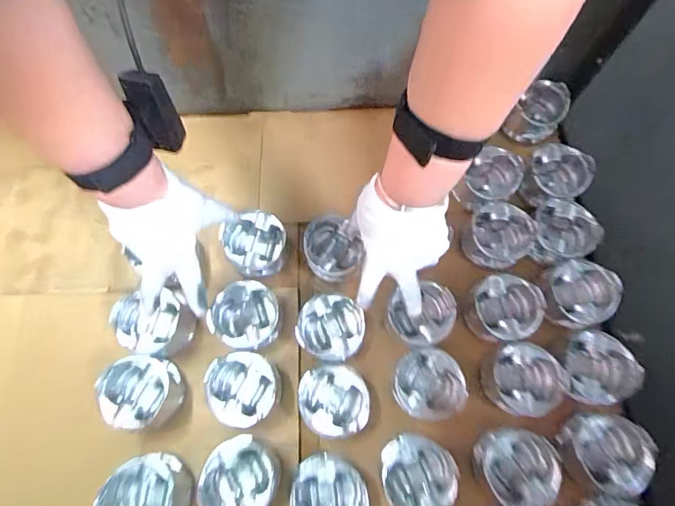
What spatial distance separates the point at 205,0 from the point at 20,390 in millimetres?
587

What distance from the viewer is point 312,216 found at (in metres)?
0.678

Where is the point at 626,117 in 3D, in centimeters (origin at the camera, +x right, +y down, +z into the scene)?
(37.8, -17.7, 56.7)

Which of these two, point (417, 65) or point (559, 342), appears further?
point (559, 342)

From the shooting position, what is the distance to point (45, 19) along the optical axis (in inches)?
9.72

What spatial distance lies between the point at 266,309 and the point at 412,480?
0.287 meters

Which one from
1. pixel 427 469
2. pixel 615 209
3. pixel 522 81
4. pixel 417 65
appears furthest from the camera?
pixel 615 209

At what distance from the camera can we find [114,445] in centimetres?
72.7

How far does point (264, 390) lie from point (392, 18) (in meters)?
0.512

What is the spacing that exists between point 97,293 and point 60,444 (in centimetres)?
23.4

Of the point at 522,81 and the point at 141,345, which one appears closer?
the point at 522,81

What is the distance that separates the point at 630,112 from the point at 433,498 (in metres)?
0.543

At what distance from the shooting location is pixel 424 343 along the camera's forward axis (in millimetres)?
549

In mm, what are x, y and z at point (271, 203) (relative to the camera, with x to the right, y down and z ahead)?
(-103, -77, 673)

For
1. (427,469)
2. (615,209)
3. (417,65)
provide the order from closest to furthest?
(417,65) < (427,469) < (615,209)

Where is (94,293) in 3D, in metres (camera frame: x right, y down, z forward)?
(-0.375, 0.062, 0.668)

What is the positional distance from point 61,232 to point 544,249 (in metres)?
0.728

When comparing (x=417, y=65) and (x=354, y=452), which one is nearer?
(x=417, y=65)

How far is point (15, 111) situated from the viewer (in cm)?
24.1

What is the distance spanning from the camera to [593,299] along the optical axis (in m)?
0.586

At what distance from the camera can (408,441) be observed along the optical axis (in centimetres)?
52.9

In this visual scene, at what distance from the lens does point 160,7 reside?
1.734 feet

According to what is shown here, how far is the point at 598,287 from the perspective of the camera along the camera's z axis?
1.909 feet
